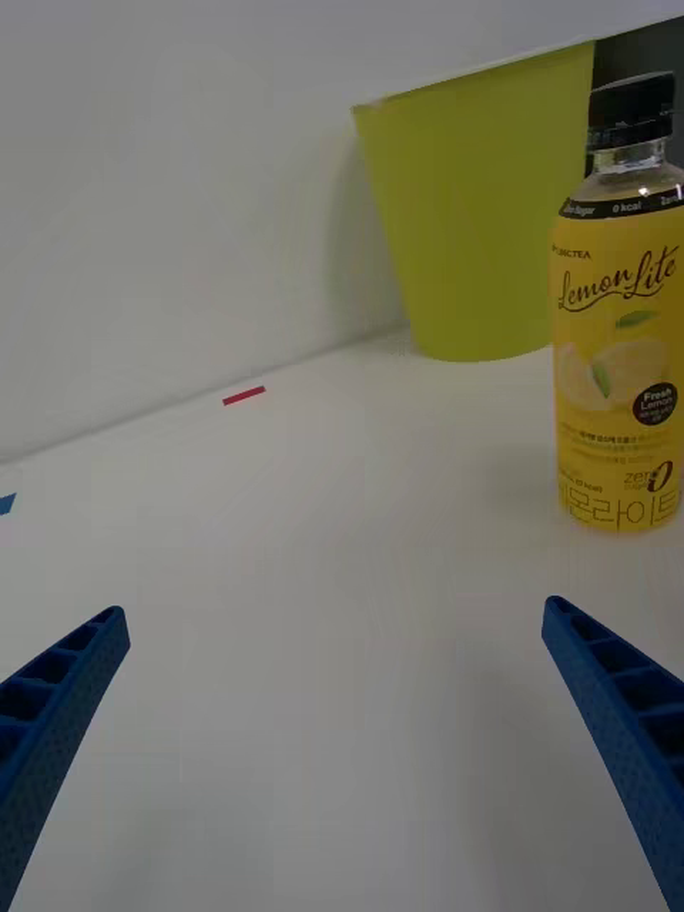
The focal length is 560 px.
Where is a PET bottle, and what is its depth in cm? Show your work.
Location: (617, 371)
Opposite edges: (617, 83), (617, 530)
Span in pixels = 530 − 83 = 447 px
True span ≈ 20.3 cm
Depth = focal length × true span / span in pixels = 560 × 20.3 / 447 = 25.4 cm
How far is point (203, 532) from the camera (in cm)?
39.3
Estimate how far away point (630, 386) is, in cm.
25.2
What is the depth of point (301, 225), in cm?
56.6
